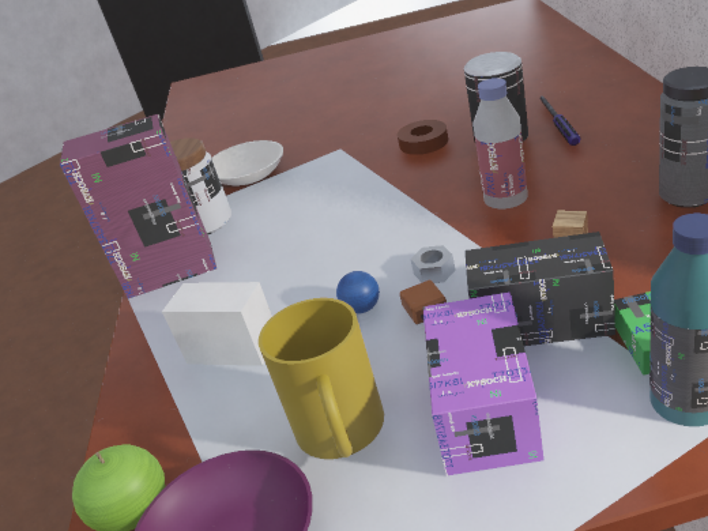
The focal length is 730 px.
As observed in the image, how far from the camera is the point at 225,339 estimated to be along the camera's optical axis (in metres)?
0.694

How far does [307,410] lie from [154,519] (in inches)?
5.29

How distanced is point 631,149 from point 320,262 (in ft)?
1.345

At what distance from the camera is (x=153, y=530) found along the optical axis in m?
0.545

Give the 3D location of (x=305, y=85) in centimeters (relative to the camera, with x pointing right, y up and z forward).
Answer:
(-8.5, 32.3, 132.2)

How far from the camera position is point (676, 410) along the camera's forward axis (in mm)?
523

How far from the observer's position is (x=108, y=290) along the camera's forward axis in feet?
9.123

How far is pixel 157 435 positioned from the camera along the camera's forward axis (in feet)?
2.157

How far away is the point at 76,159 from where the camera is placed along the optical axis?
2.502 feet

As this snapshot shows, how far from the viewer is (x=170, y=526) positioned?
55.3cm

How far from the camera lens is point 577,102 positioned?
102.3cm

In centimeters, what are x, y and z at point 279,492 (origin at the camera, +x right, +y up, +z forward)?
(-5.5, -17.1, 55.7)

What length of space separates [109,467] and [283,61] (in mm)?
1061

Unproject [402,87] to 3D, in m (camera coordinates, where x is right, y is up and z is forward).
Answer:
(0.081, 0.296, 1.213)

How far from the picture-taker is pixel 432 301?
2.261 feet
